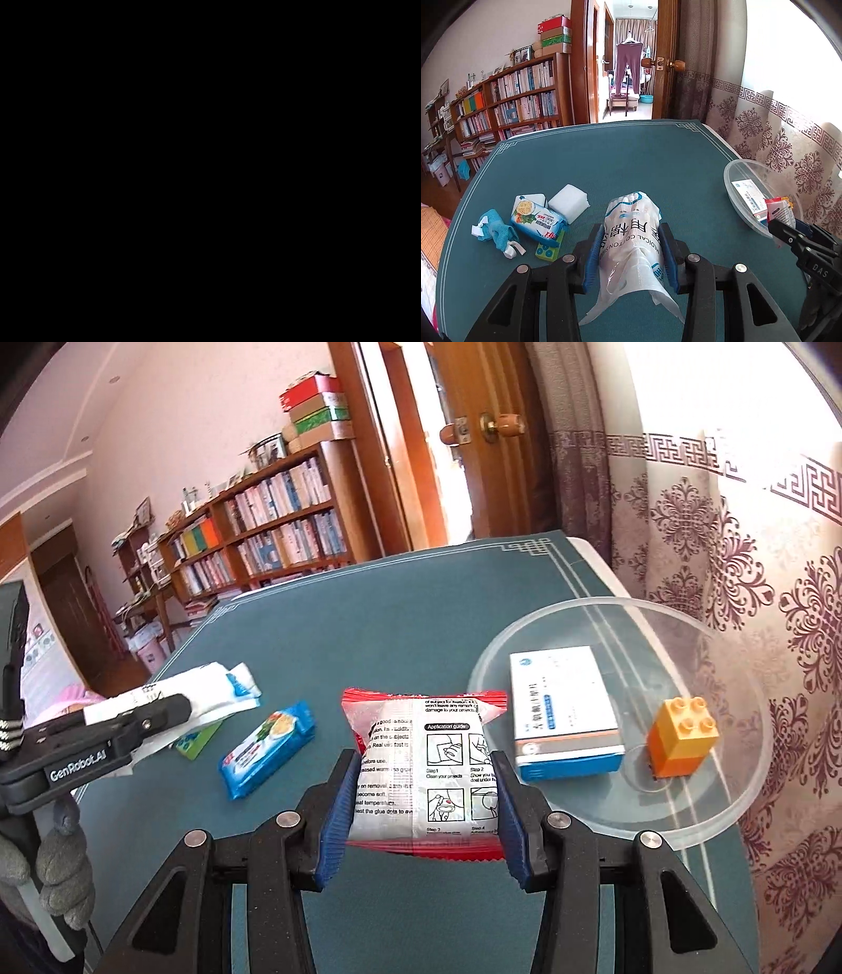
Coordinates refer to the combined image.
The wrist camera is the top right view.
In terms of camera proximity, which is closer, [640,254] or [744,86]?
[640,254]

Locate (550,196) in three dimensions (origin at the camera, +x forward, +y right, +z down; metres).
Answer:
(0.277, -0.155, 0.021)

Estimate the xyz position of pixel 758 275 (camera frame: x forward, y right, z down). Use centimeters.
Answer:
(16.5, 19.2, 13.9)

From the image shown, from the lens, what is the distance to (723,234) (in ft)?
0.74

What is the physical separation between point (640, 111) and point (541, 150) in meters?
3.10

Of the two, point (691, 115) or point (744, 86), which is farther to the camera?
point (691, 115)

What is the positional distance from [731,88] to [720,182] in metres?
0.61

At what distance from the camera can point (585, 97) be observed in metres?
1.20

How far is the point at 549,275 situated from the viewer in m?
0.06

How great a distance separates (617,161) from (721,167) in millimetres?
255

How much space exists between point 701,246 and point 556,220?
8.24 inches

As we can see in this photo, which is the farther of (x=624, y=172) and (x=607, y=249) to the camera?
(x=624, y=172)

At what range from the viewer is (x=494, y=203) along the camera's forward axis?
25.2cm

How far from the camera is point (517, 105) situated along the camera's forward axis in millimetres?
1006

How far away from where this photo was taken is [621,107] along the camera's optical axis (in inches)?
122.97

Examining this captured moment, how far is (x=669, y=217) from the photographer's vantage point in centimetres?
25.4

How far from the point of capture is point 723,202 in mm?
276
